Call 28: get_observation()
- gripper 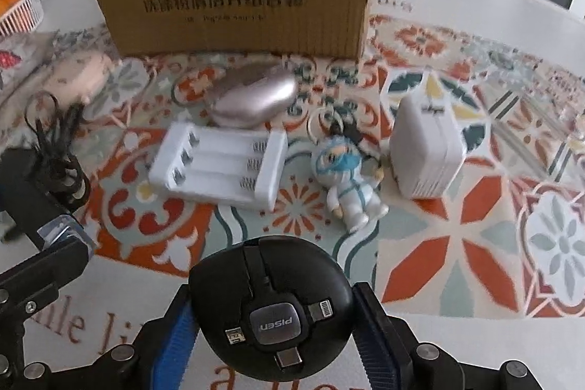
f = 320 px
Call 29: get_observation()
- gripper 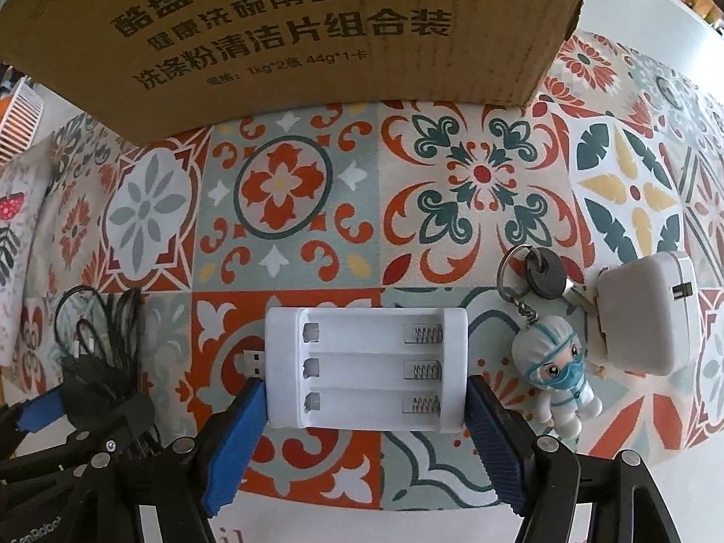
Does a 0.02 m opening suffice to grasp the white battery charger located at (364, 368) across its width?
Nope.

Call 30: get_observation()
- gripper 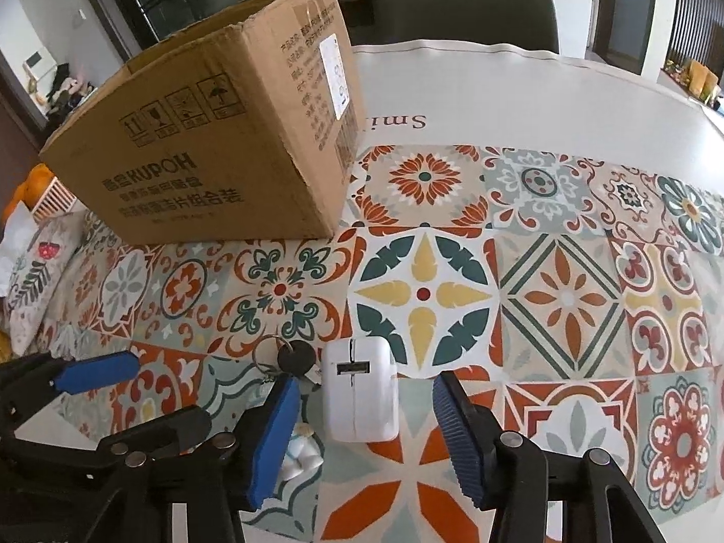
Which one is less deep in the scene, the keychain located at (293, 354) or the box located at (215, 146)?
box

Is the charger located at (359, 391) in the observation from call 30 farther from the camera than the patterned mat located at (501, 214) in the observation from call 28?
Nope.

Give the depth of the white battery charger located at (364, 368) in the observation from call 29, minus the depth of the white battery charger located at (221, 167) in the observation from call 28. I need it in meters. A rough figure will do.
-0.07

